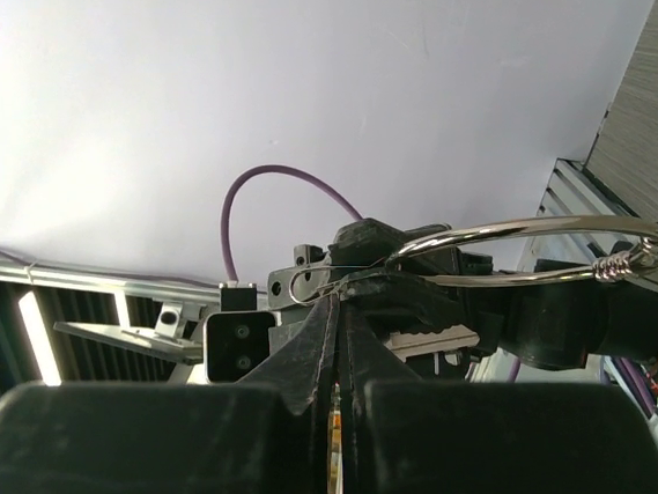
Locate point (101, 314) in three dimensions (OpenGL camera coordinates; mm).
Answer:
(-1741, -515, -3502)

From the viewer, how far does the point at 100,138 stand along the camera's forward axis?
0.662 m

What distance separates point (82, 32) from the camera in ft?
1.927

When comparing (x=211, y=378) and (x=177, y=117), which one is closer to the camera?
(x=211, y=378)

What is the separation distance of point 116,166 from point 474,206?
0.541 m

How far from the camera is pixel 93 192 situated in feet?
2.332

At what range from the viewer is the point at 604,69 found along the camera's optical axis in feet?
1.848

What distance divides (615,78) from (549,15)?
12.1 centimetres

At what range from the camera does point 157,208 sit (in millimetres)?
719

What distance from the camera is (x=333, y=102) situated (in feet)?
2.024

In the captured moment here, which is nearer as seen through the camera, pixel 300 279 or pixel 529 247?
pixel 300 279

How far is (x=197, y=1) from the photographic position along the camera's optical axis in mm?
561

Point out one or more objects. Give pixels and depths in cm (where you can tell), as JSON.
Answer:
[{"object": "keyring", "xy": [530, 226]}, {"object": "silvery toothed key", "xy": [431, 343], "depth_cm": 18.4}]

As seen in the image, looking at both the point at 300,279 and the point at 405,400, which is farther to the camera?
the point at 300,279

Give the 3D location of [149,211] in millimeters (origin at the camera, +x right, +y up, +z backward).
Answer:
(-281, 56, -722)

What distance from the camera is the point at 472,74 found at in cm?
58.4

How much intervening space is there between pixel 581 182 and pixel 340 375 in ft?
1.894
